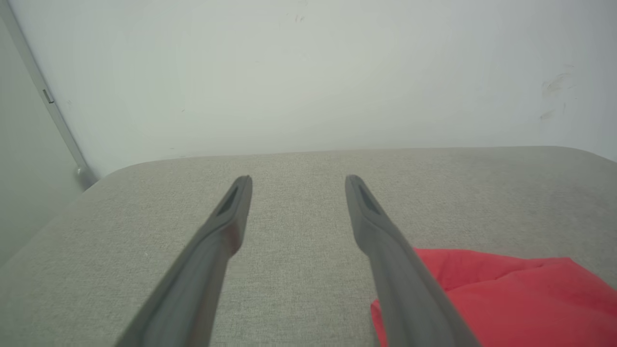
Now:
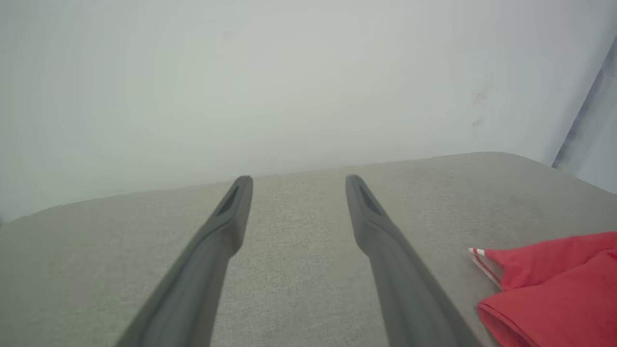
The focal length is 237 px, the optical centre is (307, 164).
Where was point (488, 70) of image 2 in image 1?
[563, 59]
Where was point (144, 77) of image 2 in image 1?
[225, 57]
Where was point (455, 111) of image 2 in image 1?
[522, 102]
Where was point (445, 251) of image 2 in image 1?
[502, 225]
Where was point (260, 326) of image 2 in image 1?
[333, 260]
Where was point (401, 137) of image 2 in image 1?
[459, 126]
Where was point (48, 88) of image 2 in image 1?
[148, 64]
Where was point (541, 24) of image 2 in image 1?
out of view
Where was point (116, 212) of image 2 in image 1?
[205, 169]
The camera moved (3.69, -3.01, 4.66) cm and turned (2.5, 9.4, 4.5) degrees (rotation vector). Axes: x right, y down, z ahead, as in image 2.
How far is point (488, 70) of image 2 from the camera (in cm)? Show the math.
Match in image 1: (563, 59)
Lens distortion: too large to triangulate
Estimated depth: about 68.0 cm
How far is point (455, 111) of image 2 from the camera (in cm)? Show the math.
Match in image 1: (522, 102)
Lens distortion: too large to triangulate
Estimated depth: about 71.5 cm
